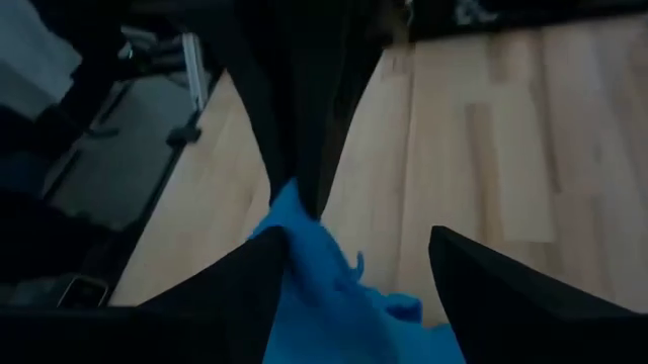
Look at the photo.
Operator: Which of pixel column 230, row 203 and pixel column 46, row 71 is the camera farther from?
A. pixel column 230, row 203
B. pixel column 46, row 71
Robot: B
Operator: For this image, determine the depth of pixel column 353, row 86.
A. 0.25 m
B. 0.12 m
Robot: B
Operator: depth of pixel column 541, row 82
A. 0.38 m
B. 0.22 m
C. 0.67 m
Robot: A
